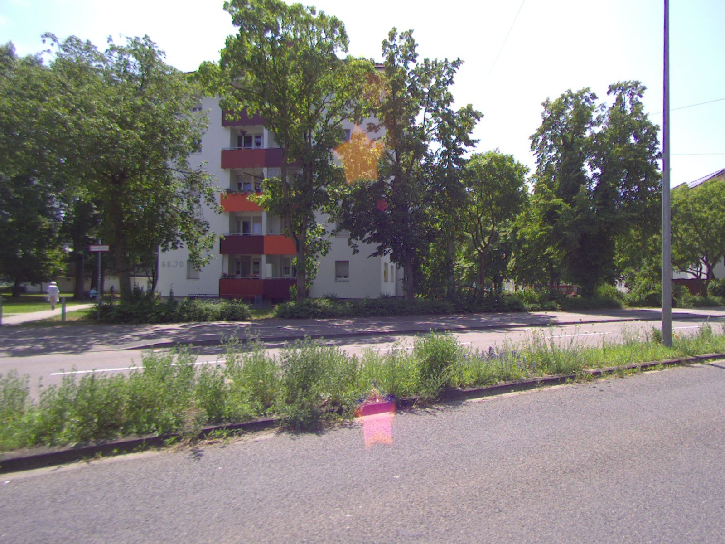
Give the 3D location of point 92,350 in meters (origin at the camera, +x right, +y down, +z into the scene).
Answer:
(-6.18, 1.73, 10.59)

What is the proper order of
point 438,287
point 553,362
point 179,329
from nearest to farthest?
point 553,362 < point 179,329 < point 438,287

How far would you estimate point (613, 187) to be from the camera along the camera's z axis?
28.7 meters

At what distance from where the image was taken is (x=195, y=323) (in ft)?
49.7

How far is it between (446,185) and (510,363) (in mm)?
14495

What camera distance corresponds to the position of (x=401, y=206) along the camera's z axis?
71.2 feet

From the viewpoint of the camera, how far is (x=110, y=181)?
58.8ft

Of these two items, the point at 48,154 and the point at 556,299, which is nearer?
the point at 48,154

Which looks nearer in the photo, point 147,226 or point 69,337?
point 69,337

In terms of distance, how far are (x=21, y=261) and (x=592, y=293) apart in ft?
161

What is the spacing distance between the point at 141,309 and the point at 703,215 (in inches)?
1366

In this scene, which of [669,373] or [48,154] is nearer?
[669,373]

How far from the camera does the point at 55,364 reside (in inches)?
334

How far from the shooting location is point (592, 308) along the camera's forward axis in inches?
940

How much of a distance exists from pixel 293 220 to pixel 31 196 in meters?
34.7

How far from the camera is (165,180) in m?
18.2

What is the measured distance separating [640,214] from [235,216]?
2543 centimetres

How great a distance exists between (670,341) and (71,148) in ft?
58.2

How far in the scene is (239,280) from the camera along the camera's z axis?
28914 mm

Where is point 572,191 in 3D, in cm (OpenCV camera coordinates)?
(1352, -497, 2810)

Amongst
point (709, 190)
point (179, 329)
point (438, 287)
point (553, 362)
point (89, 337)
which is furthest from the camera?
point (709, 190)

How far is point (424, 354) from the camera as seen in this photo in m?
5.34

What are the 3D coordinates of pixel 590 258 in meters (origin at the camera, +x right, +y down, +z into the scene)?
(14.02, -0.79, 26.69)
